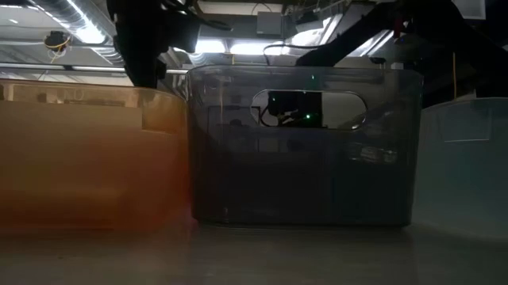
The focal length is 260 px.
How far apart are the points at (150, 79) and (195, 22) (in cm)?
11.0
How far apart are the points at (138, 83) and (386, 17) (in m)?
0.485
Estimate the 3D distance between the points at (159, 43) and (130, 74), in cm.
7.5
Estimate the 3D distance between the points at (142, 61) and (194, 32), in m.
0.086
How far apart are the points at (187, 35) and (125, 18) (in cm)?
8.1
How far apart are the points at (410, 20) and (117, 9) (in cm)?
55.4
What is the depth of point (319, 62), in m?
0.584
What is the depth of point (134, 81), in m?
0.368
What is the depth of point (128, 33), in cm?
30.9
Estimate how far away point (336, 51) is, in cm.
57.6
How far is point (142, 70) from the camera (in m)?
0.328
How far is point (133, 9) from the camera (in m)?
0.281
